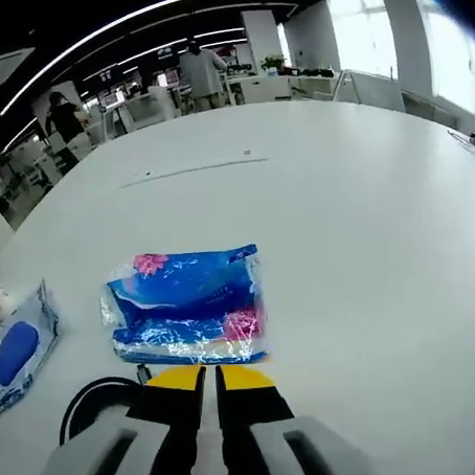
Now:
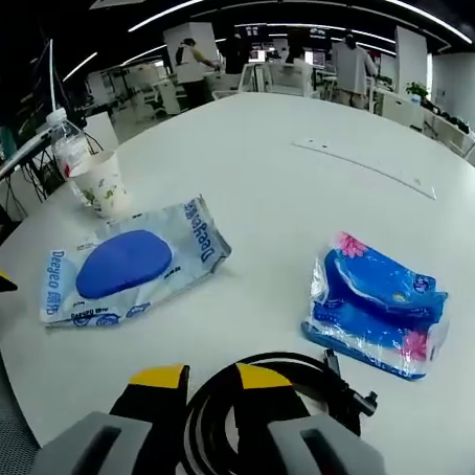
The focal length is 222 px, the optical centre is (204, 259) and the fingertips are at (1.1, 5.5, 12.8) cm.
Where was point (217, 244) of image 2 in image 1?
[51, 314]
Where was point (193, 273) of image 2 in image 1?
[47, 341]
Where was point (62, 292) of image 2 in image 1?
out of view
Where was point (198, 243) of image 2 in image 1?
[45, 317]
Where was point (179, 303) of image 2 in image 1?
[47, 367]
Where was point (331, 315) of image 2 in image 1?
[134, 335]
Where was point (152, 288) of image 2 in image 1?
[31, 362]
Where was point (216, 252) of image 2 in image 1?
[51, 320]
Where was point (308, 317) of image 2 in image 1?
[114, 344]
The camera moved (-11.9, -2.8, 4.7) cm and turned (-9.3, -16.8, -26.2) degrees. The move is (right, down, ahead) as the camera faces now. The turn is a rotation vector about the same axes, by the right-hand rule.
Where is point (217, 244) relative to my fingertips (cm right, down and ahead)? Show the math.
In image 1: (51, 314)
Lens distortion: too large to triangulate
Depth ≈ 19.2 cm
Right of the camera = (x - centre x) × depth / focal length = (217 - 204) × 19.2 / 222 = 1.1 cm
Down from the camera = (y - centre y) × depth / focal length = (244 - 259) × 19.2 / 222 = -1.3 cm
From the fingertips = (right, down, depth) - fingertips = (1.1, -1.3, 19.2) - (1.1, 5.5, 12.8) = (0.0, -6.8, 6.4) cm
Between the fingers? no
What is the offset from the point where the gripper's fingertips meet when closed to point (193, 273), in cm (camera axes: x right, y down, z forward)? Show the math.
In image 1: (47, 341)
Lens distortion: too large to triangulate
Depth ≈ 19.5 cm
Right of the camera = (x - centre x) × depth / focal length = (193 - 204) × 19.5 / 222 = -1.0 cm
Down from the camera = (y - centre y) × depth / focal length = (273 - 259) × 19.5 / 222 = 1.2 cm
From the fingertips = (right, down, depth) - fingertips = (-1.0, 1.2, 19.5) - (1.1, 5.5, 12.8) = (-2.1, -4.3, 6.7) cm
Between the fingers? no
